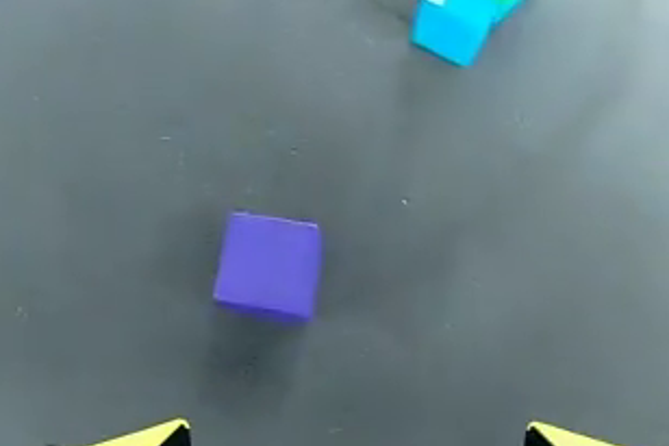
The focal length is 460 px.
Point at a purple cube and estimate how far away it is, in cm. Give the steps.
Position in the image: (266, 268)
Edges: (219, 260), (320, 274)
Size in the image = √((320 - 219)² + (274 - 260)²) = 102 px
True size ≈ 3.3 cm
Distance = focal length · true size / size in the image = 460 · 3.3 / 102 = 14.9 cm
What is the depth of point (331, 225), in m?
0.177
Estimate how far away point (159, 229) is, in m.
0.172
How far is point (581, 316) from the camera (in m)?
0.176
